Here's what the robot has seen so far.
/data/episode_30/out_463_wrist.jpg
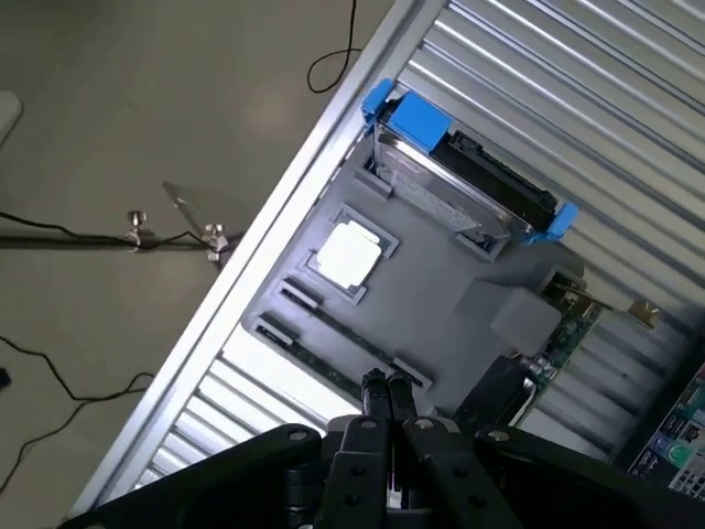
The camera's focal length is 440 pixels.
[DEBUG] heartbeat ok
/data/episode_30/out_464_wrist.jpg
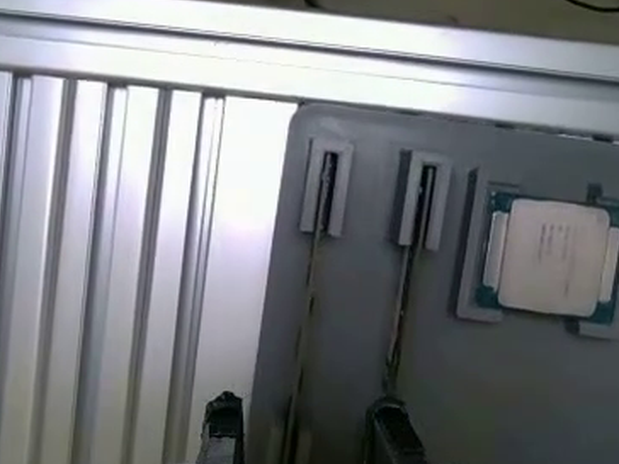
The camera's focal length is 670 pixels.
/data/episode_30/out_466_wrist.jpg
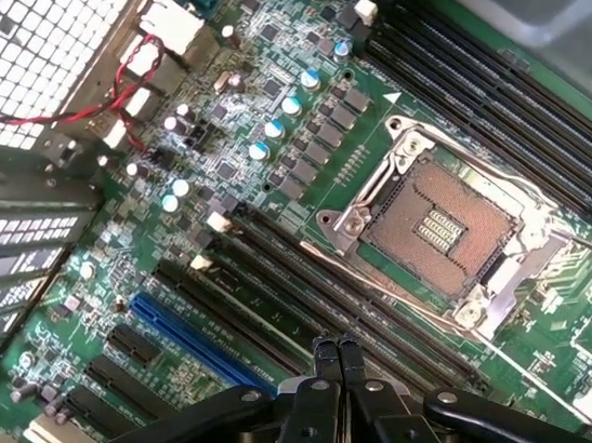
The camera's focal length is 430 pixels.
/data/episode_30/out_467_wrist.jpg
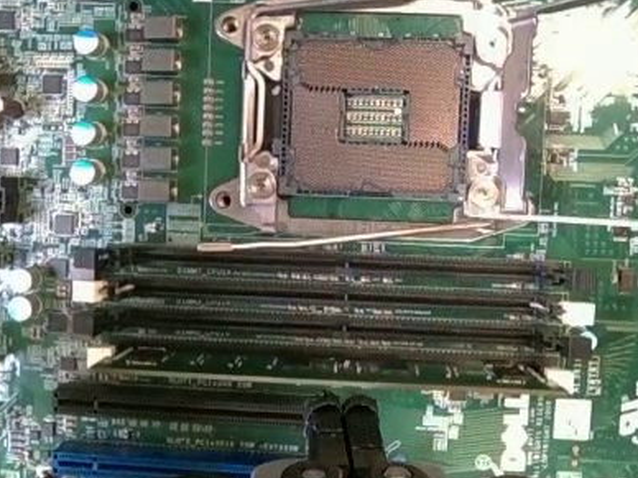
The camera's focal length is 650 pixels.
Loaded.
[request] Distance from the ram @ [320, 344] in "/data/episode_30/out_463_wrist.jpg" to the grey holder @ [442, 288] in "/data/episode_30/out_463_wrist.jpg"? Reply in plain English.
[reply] The actual distance between the grey holder @ [442, 288] in "/data/episode_30/out_463_wrist.jpg" and the ram @ [320, 344] in "/data/episode_30/out_463_wrist.jpg" is close to 11cm.
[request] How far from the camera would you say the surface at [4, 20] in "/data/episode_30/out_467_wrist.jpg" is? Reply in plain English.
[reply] The surface at [4, 20] in "/data/episode_30/out_467_wrist.jpg" has a depth from the camera of 21cm.
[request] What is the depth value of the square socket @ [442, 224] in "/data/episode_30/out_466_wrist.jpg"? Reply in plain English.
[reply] The estimated depth of the square socket @ [442, 224] in "/data/episode_30/out_466_wrist.jpg" from the camera is 20cm.
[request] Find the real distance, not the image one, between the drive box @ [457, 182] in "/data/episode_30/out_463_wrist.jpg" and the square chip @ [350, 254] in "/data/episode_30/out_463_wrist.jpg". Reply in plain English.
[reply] As the crow flies, the drive box @ [457, 182] in "/data/episode_30/out_463_wrist.jpg" to the square chip @ [350, 254] in "/data/episode_30/out_463_wrist.jpg" is 15cm.
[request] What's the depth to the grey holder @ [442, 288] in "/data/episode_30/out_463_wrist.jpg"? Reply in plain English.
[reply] Along the camera's viewing axis, the grey holder @ [442, 288] in "/data/episode_30/out_463_wrist.jpg" is 36cm out.
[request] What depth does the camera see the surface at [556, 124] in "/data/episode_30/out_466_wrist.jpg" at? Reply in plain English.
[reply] Seen from the camera, the surface at [556, 124] in "/data/episode_30/out_466_wrist.jpg" lies at a depth of 20cm.
